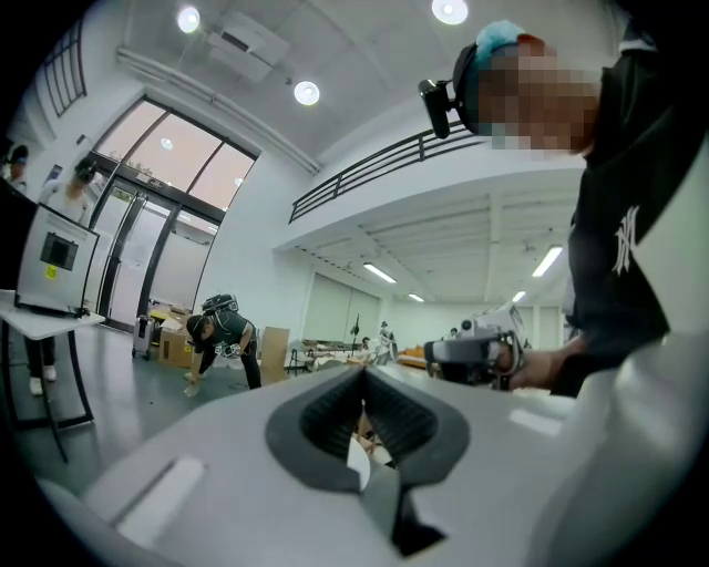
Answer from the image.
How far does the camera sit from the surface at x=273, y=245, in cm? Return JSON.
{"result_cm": 354.8}
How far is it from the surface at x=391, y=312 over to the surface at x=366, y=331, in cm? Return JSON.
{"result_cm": 153.9}
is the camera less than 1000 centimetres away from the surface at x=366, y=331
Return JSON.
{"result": true}
